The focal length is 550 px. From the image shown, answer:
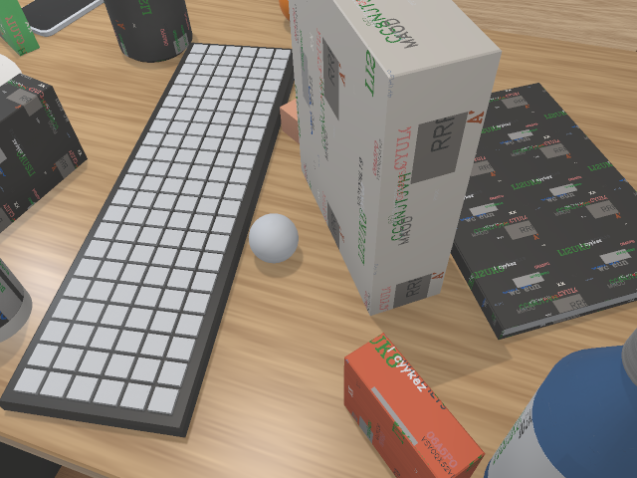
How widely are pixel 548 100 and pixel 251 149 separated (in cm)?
29.7

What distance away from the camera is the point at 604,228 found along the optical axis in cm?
44.5

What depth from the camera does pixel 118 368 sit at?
0.38 m

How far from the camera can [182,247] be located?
446mm

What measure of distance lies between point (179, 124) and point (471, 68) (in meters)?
0.35

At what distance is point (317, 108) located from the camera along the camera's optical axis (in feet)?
1.30

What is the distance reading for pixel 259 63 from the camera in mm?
600

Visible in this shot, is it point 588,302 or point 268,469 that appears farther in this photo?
point 588,302

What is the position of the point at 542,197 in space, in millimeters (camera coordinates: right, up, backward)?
(189, 35, -468)

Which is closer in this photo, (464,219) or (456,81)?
(456,81)

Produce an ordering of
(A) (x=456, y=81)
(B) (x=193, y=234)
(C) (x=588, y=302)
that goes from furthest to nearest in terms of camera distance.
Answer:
(B) (x=193, y=234)
(C) (x=588, y=302)
(A) (x=456, y=81)

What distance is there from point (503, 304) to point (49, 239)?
1.234ft

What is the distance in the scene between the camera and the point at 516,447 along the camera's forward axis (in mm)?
277

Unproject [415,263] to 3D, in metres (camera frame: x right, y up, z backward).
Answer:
(0.067, -0.017, -0.384)

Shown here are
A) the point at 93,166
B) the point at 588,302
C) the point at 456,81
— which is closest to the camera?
the point at 456,81

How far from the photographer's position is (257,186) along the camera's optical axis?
0.49m

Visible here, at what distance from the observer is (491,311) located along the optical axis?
40.4cm

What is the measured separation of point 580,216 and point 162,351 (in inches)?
13.54

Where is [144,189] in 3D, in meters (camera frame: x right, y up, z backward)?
(-0.153, 0.043, -0.487)

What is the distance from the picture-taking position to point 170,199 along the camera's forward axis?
478 mm

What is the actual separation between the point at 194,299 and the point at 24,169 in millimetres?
203

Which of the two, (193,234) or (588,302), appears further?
(193,234)

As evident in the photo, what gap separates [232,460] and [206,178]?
0.803ft
